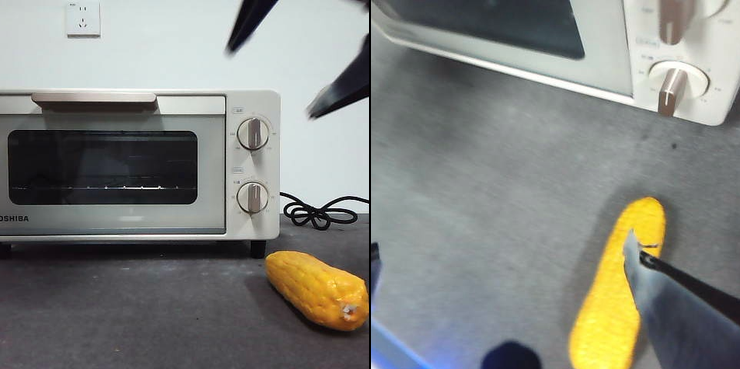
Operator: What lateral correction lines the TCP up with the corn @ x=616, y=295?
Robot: 8 cm right
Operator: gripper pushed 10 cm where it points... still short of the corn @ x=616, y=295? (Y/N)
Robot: N
